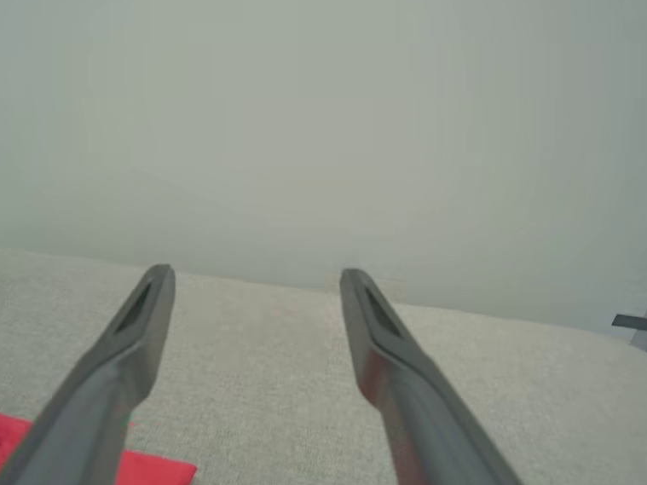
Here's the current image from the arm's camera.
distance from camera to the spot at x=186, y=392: 303 mm.
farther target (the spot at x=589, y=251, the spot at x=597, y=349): The spot at x=589, y=251.
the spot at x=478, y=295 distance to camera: 690 mm.
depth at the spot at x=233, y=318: 407 mm.
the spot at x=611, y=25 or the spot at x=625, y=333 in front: The spot at x=611, y=25.
